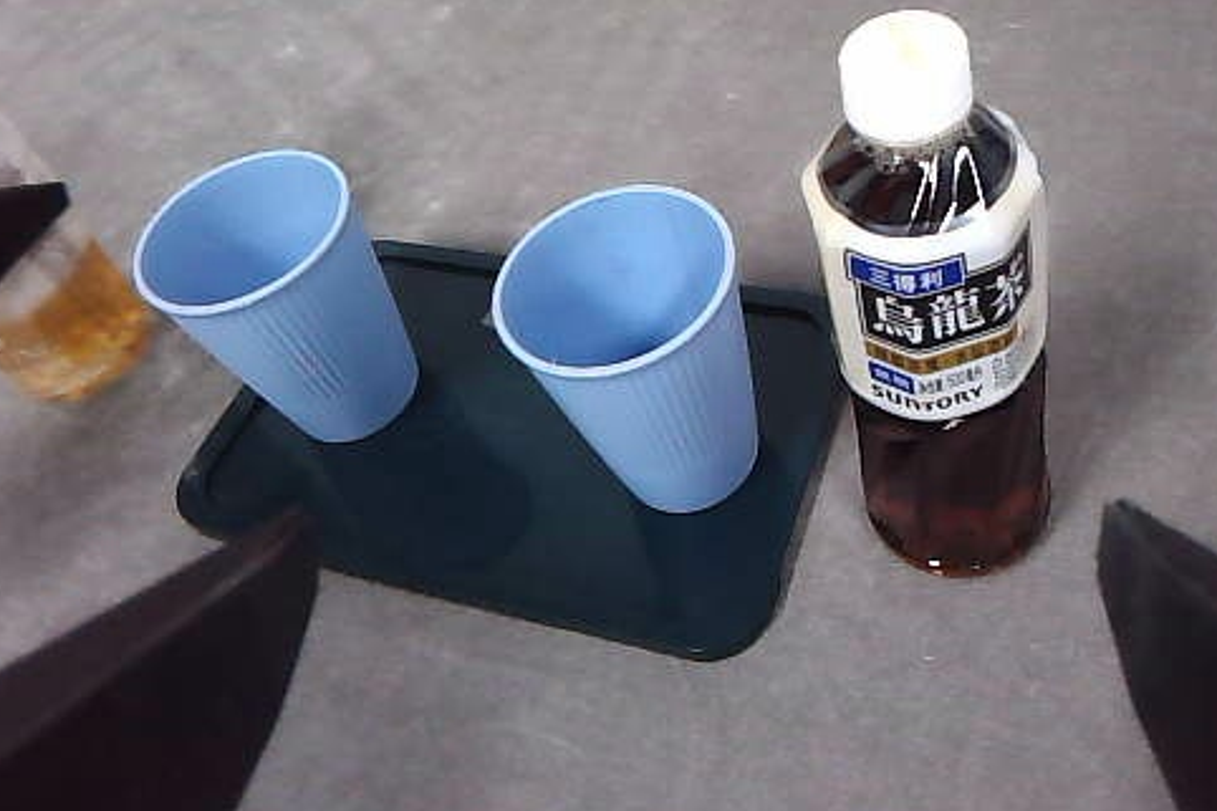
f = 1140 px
(1) The tray at column 511, row 552 — depth?
Solution: ~0.434 m
(2) length the cups at column 279, row 289 please
Solution: ~0.121 m
(3) From the camera, how far is the cups at column 279, row 289?
Solution: ~0.406 m
(4) Teleop here, how wide is the cups at column 279, row 289 so I can set the jaws?
Solution: ~0.076 m
